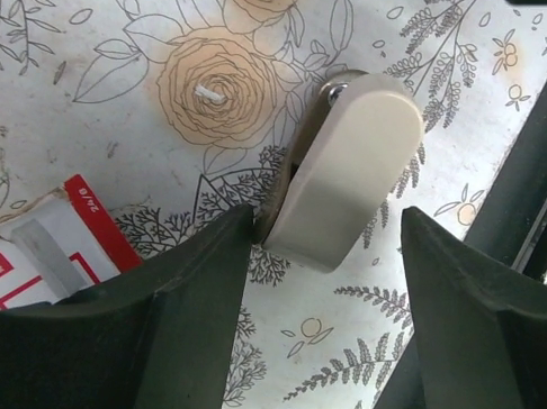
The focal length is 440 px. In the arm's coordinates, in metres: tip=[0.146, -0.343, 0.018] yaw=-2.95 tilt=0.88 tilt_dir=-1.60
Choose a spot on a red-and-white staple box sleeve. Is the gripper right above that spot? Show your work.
Red-and-white staple box sleeve: at (74, 248)
Spot straight below the gripper: (324, 214)
Offset right in the image ≈ -0.077 m
Offset up in the image ≈ -0.008 m
Image right, in the arm's axes = (cos(yaw), sin(yaw)) = (cos(-2.95), sin(-2.95)) = (-0.982, -0.190)
Image up, in the arm's axes = (-sin(yaw), cos(yaw)) = (0.190, -0.982)
Move = offset right × image right + offset up × image up = -0.077 × (-0.982, -0.190) + (-0.008) × (0.190, -0.982) = (0.074, 0.022) m
Target = tip + move = (0.146, -0.343) + (0.074, 0.022) = (0.220, -0.321) m
Length of the move = √(0.074² + 0.022²) = 0.077 m
Lined up (within 0.02 m)? 0.077 ≥ 0.02, so no
